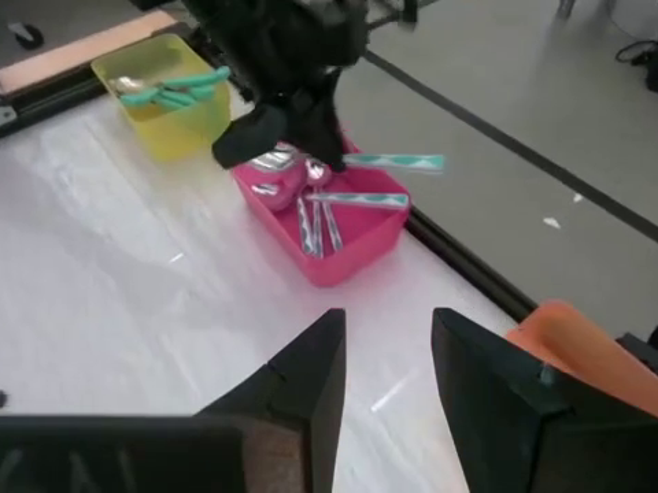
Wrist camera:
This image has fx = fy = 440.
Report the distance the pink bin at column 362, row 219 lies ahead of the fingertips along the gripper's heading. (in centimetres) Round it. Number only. 39
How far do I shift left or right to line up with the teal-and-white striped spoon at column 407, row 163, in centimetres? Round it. 5 to the right
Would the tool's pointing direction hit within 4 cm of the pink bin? Nope
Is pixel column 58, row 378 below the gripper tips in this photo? Yep
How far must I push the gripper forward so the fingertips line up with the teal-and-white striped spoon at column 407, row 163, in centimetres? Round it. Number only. 34
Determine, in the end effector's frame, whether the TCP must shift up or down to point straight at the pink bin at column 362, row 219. down
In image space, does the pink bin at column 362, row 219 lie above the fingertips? Yep
